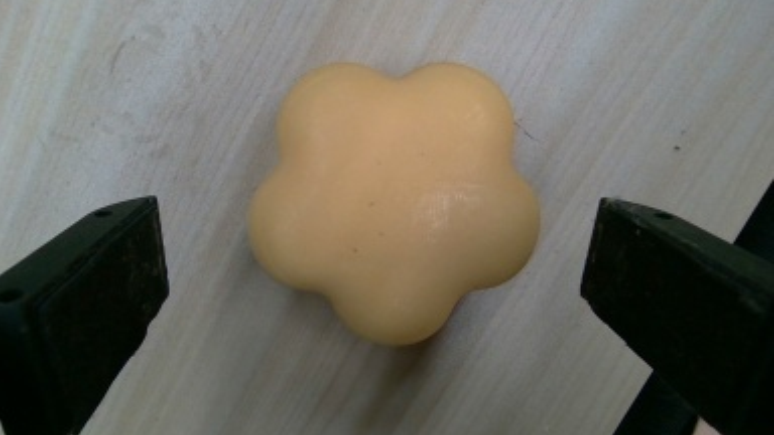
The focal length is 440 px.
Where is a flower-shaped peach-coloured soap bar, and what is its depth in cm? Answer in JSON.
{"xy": [396, 210], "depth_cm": 8.8}
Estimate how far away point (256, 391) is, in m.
0.128
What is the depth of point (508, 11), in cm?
11.7
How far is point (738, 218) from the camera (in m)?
0.123
